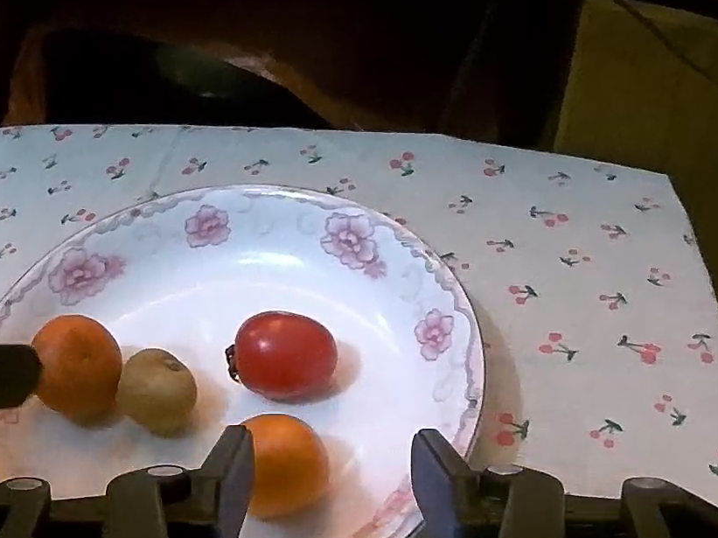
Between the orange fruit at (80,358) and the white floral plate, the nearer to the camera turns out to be the orange fruit.
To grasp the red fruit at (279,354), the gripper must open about 3.5cm.
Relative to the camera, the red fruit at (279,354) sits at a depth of 21.1cm.
